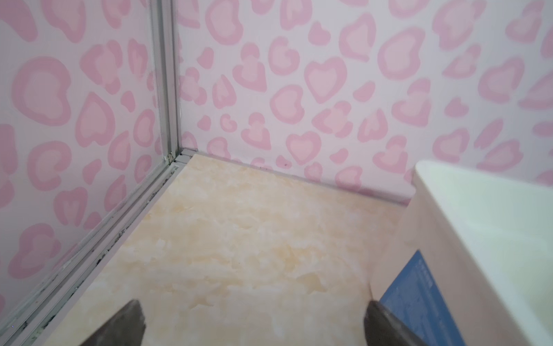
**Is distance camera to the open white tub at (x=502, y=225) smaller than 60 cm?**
yes

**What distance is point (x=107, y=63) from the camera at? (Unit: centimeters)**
approximately 31.5 cm

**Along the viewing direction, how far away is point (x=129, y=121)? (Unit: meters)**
approximately 0.385 m

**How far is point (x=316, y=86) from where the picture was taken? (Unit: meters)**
approximately 0.445 m

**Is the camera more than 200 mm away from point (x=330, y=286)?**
yes

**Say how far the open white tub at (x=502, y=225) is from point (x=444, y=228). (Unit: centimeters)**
approximately 14.9 cm

